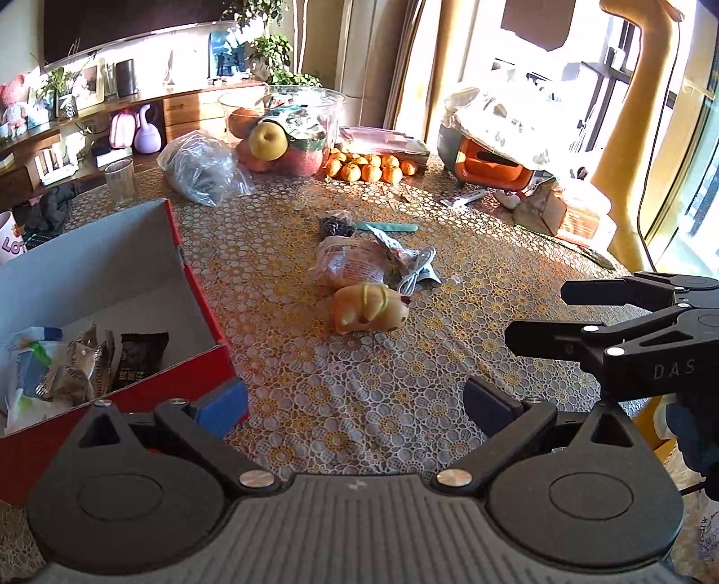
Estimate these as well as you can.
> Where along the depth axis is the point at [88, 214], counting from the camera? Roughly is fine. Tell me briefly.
The point at [88, 214] appears at a camera distance of 17 in.
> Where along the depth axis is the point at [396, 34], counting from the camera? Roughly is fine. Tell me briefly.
The point at [396, 34] appears at a camera distance of 47 in.
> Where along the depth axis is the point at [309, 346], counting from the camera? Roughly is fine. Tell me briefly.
The point at [309, 346] appears at a camera distance of 13 in.
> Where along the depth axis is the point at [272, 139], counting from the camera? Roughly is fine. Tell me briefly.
The point at [272, 139] appears at a camera distance of 19 in.
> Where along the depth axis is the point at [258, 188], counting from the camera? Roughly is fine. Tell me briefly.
The point at [258, 188] appears at a camera distance of 21 in.
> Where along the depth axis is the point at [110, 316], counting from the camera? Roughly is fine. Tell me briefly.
The point at [110, 316] appears at a camera distance of 12 in.
